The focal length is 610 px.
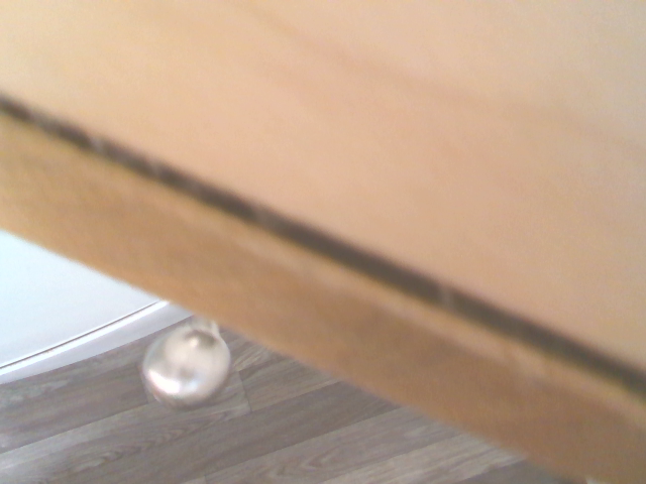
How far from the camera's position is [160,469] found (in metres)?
0.92

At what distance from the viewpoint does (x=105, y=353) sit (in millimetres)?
938

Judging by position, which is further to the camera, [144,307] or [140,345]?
[140,345]

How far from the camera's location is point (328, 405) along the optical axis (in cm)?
92.2

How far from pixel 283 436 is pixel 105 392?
0.28 meters

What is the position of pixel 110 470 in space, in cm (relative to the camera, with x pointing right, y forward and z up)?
(-32.1, 92.8, -35.1)

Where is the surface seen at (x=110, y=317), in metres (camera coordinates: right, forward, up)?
(-0.213, 0.613, -0.080)

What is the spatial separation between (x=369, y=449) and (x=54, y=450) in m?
0.48

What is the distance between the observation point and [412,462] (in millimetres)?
916

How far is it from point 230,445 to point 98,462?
0.660ft

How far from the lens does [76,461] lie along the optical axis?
0.93 metres

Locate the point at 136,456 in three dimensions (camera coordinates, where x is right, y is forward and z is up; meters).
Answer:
(-0.282, 0.927, -0.330)

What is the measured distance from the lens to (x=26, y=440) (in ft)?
3.07

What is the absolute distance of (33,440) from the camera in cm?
93.6

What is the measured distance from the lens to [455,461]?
0.91 m

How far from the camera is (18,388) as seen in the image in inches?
37.07

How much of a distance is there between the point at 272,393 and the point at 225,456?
0.376 feet

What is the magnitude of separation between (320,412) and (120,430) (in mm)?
302

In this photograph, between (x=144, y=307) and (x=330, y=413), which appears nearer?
(x=144, y=307)

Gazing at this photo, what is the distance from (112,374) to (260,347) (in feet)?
0.75
